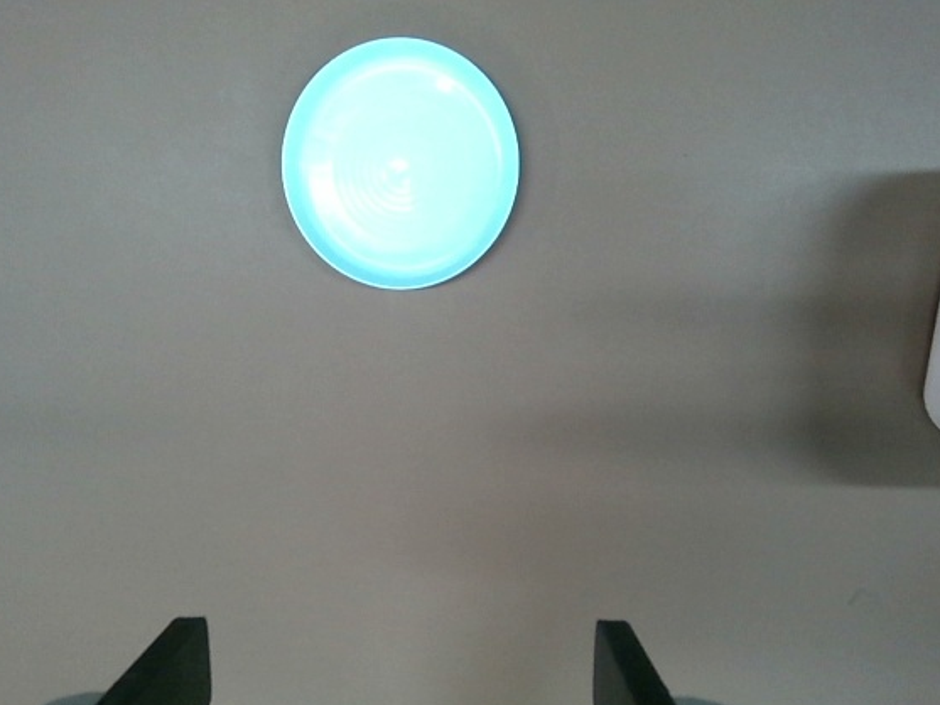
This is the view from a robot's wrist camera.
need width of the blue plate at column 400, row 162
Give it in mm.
Around 188 millimetres, I'd say.
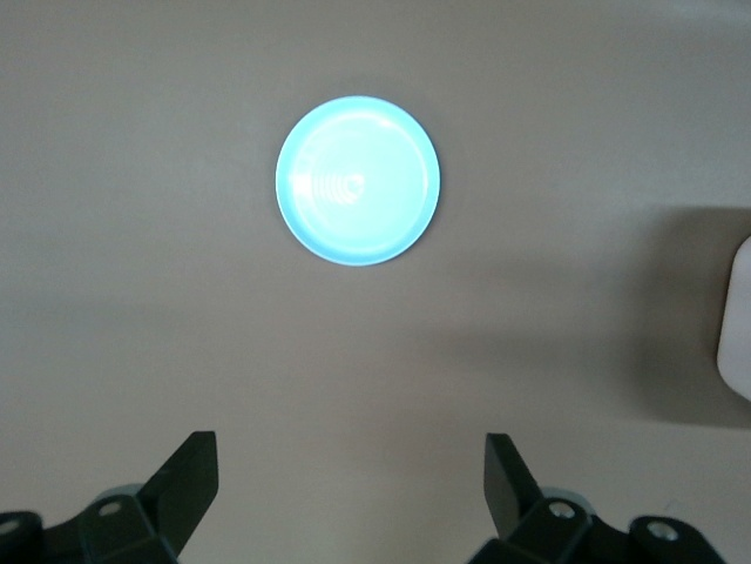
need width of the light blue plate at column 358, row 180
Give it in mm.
Around 187 millimetres, I'd say.
